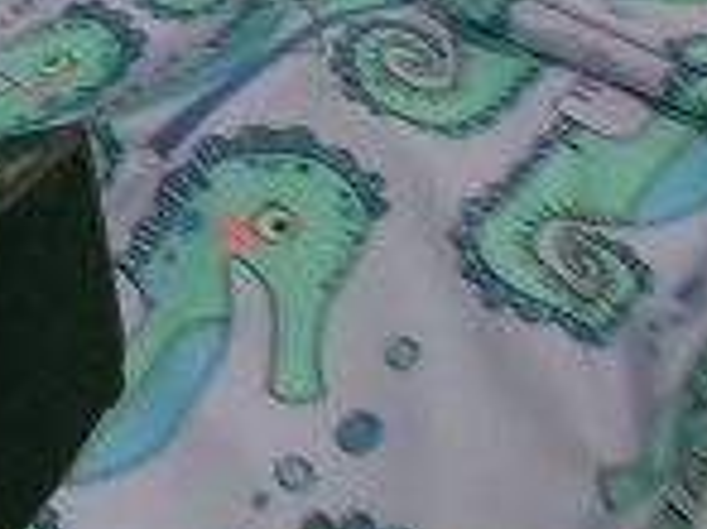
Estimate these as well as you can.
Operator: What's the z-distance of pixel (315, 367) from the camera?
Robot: Roughly 20.3 cm.
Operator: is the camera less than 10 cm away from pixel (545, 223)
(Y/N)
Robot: N.
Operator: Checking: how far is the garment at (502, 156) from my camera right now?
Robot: Roughly 22.6 cm.
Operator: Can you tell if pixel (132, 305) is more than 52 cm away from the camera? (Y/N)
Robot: N.
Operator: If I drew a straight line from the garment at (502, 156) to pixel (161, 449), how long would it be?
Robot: Roughly 9.0 cm.
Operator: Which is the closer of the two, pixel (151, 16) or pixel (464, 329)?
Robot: Pixel (464, 329).
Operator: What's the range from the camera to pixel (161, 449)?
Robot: Roughly 20.2 cm.
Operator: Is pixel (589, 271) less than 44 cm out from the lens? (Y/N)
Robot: Y.
